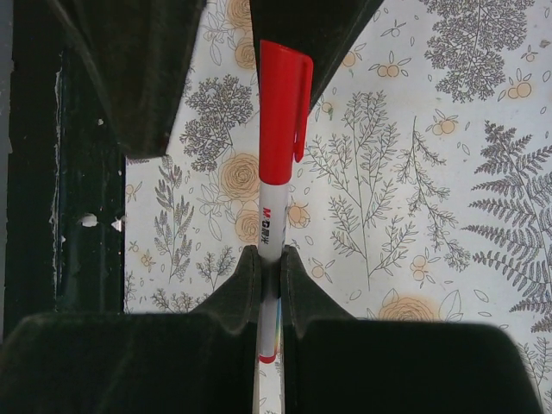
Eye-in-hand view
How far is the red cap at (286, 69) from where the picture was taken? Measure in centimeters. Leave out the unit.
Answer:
9.1
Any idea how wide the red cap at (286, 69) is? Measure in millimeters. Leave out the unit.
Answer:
14
